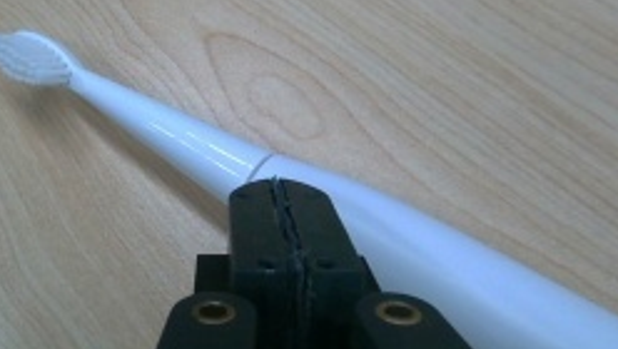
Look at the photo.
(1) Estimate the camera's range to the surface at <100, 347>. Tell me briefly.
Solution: Somewhere near 11.7 cm.
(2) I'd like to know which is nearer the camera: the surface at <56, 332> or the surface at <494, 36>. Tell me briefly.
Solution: Closer: the surface at <56, 332>
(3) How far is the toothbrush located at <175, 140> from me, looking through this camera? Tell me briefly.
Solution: 13.1 cm or so.
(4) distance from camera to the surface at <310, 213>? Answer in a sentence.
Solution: It's about 9.1 cm away.
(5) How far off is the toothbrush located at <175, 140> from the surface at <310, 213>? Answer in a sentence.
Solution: That's roughly 5.4 cm.
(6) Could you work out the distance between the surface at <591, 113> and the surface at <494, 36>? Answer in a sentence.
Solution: It comes to 3.0 cm.
